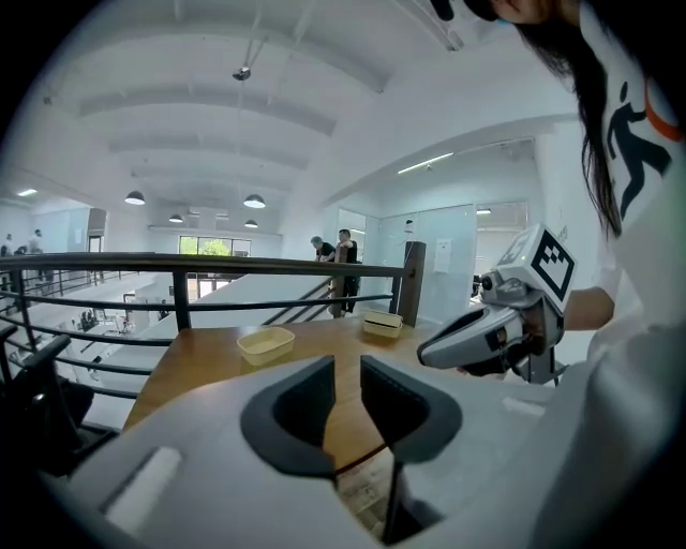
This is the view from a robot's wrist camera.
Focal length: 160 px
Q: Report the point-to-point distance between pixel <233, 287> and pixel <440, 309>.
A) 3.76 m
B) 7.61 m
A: A
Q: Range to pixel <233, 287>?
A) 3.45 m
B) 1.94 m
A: B
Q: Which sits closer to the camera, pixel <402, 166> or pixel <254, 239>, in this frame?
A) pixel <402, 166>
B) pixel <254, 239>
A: A
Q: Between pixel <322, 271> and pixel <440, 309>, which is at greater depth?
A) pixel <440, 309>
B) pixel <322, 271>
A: A
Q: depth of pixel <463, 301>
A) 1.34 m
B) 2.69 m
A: B
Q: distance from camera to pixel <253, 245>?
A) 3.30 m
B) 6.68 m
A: B
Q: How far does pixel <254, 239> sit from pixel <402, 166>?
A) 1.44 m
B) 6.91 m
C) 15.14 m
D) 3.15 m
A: B
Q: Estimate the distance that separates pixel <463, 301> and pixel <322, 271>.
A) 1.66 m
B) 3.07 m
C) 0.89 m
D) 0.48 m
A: B
